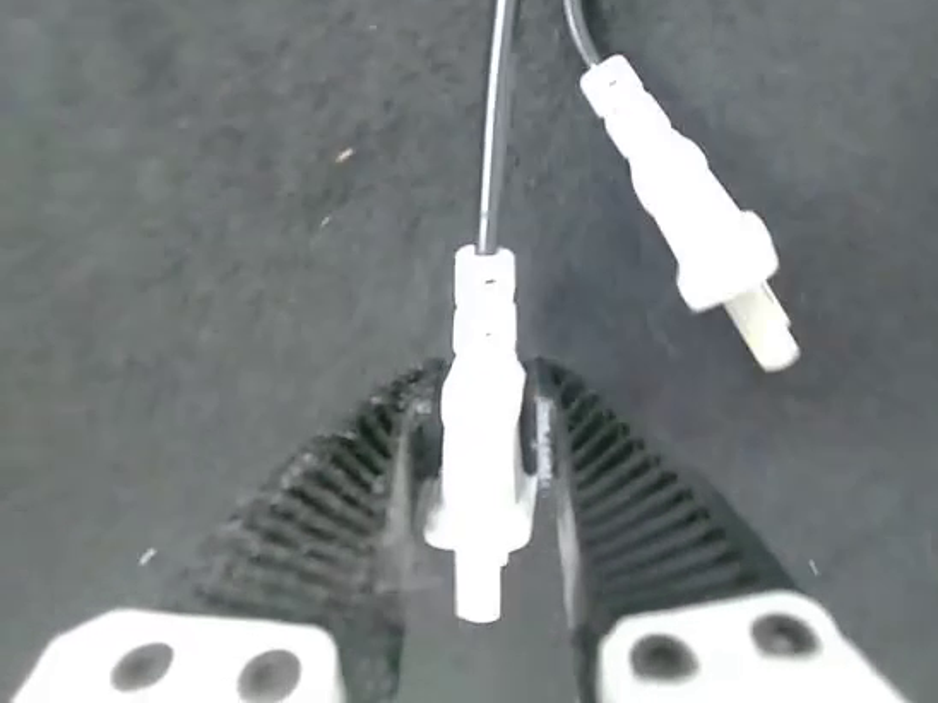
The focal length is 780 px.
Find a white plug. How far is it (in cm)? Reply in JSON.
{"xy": [721, 242], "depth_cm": 11.6}
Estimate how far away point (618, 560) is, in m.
0.088
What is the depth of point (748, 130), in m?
0.126
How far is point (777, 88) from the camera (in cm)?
12.3
